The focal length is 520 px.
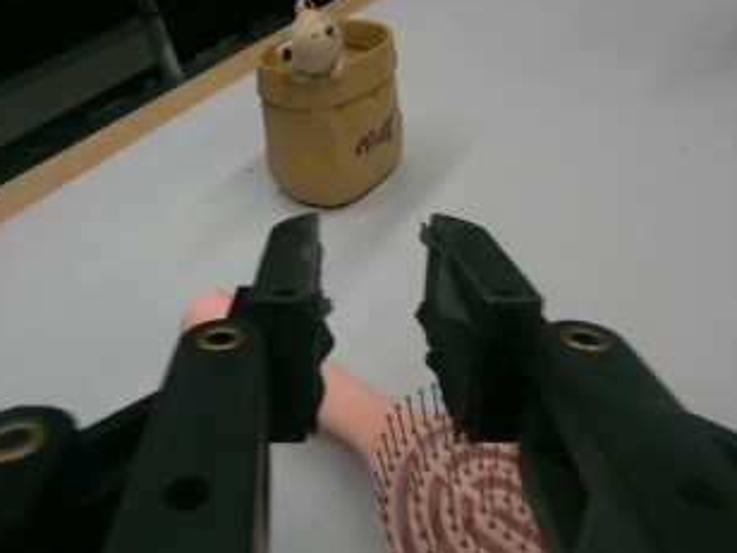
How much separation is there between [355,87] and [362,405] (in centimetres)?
16.2

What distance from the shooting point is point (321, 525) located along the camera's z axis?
170mm

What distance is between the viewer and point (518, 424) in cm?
8.7

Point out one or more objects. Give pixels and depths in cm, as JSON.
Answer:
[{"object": "tan pouch", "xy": [329, 113], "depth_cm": 26.2}, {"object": "hairbrush", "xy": [455, 496], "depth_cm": 15.6}]

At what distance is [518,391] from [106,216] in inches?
12.31

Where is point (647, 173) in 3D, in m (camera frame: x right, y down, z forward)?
(0.152, -0.056, 0.292)

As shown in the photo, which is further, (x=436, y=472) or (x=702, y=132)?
(x=702, y=132)

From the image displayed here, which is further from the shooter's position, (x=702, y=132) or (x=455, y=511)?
(x=702, y=132)

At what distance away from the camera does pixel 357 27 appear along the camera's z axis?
11.69 inches

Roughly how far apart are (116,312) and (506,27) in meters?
0.408

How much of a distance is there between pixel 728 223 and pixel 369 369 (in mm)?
186

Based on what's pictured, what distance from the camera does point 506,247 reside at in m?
0.259

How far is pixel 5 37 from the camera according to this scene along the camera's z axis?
1.406 meters

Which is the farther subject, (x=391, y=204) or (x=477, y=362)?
(x=391, y=204)

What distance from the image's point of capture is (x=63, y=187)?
359mm

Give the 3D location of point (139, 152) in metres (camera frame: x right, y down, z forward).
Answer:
(-0.172, -0.094, 0.382)

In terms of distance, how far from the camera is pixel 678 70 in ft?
1.225

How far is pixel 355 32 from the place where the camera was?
0.980ft
